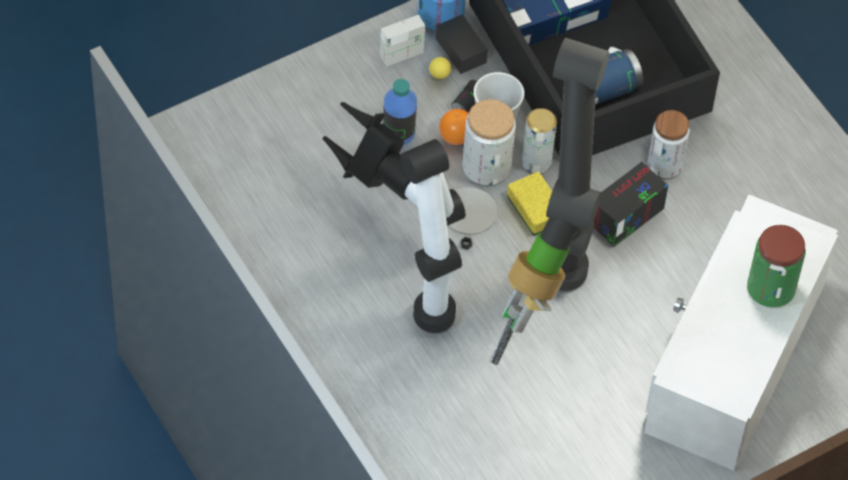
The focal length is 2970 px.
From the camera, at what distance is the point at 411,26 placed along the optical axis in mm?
5370

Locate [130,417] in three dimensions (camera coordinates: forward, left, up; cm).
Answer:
(586.0, 57.9, -35.0)

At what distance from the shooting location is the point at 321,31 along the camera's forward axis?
21.018ft

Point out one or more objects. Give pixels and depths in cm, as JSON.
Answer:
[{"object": "block", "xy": [461, 44], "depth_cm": 540.7}, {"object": "battery", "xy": [465, 97], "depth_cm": 535.0}]

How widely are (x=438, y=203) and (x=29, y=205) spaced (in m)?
1.507

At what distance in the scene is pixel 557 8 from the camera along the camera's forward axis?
17.772ft

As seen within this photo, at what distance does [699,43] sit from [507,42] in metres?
0.347

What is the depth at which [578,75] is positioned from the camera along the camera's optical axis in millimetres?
4527

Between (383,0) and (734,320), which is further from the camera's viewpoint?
(383,0)

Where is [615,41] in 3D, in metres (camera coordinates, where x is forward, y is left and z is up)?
(5.470, -0.353, 0.365)

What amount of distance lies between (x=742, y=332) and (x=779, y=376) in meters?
0.164

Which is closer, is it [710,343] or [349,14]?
[710,343]

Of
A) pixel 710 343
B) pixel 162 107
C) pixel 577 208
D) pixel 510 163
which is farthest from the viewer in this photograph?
pixel 162 107

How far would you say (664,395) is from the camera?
4.896m

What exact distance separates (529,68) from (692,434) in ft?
2.531

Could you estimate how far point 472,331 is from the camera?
201.40 inches

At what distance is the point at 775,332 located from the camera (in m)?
4.944

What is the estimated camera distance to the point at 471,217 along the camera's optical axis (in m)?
5.241
